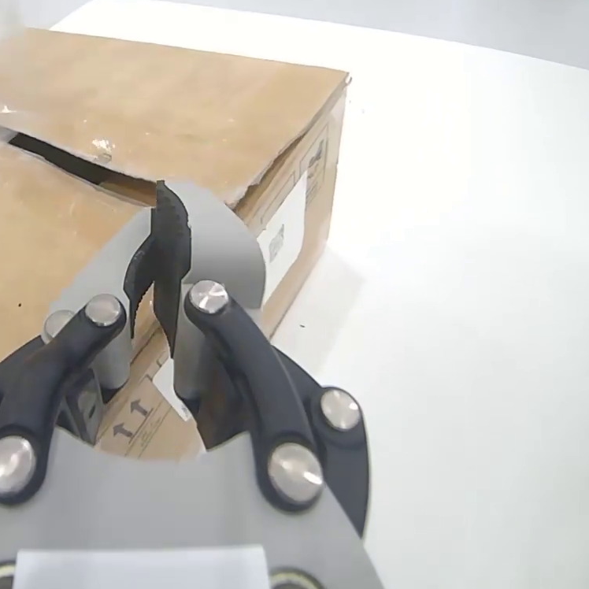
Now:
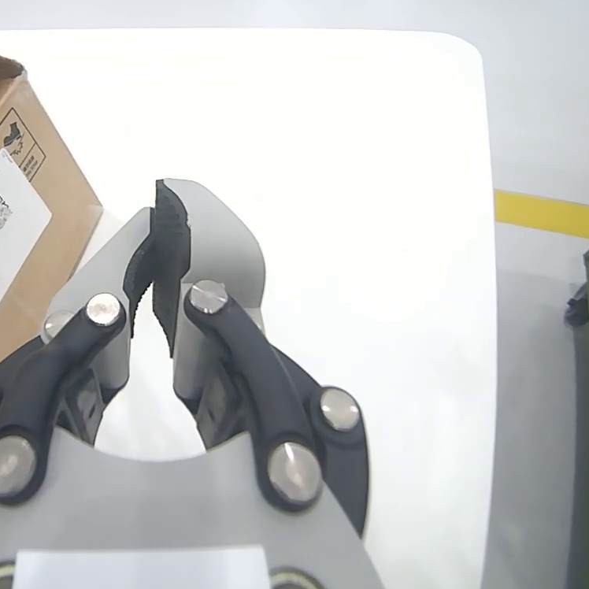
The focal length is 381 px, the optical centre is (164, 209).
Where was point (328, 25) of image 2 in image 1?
[524, 55]
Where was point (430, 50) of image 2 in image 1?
out of view
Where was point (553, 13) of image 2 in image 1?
out of view
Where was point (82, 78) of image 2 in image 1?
hidden
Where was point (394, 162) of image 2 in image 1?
out of view
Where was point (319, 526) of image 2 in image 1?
on the gripper
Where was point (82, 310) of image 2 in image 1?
on the gripper
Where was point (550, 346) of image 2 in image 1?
out of view
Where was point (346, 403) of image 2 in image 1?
on the gripper
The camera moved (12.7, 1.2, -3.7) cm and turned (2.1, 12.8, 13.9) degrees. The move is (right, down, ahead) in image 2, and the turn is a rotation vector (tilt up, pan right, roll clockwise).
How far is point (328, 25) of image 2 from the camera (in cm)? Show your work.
Same point in image 1: (524, 55)
Lens distortion: too large to triangulate
Depth by eye ≈ 150.3 cm
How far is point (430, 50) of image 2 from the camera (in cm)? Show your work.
Same point in image 1: out of view, so can't triangulate
Depth by eye ≈ 40.1 cm
